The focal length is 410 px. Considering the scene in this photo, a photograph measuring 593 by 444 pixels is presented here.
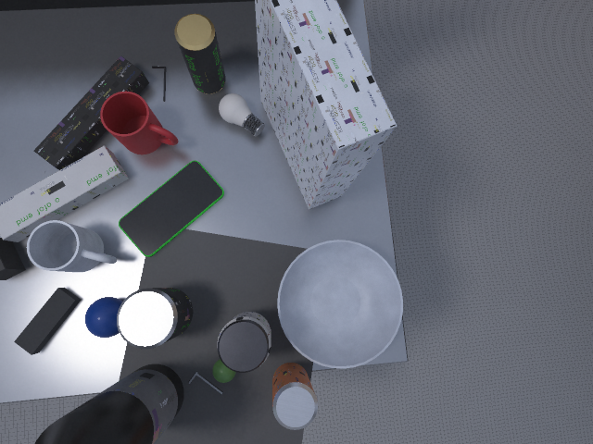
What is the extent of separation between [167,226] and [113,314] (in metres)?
0.147

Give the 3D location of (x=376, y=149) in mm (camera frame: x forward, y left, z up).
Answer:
(426, -83, 75)

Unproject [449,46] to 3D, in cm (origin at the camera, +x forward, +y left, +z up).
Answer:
(154.3, -57.5, 65.8)

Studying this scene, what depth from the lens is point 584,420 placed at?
1.366m

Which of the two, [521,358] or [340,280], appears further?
[521,358]

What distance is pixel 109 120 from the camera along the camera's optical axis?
59.7 cm

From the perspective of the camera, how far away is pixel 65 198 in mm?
595

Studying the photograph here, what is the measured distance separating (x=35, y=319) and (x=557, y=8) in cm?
196.6

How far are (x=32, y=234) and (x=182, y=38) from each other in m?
0.324

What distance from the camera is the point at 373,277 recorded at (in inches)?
24.38

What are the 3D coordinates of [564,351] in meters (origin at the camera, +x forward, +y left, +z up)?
(1.396, -0.910, -0.439)

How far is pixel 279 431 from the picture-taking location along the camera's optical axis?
1.963 ft

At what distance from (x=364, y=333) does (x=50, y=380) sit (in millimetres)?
459

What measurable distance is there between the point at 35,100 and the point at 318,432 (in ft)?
3.903

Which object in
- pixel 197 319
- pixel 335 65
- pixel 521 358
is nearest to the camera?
pixel 335 65

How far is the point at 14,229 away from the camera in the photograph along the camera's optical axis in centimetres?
58.4

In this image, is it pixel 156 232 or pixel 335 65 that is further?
pixel 156 232

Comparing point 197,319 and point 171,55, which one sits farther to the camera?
point 171,55

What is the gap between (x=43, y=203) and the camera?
1.943 feet

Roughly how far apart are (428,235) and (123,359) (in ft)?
3.617

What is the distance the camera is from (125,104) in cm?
60.9

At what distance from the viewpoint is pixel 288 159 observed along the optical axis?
0.643 metres

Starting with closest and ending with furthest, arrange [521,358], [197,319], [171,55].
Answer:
[197,319] < [171,55] < [521,358]
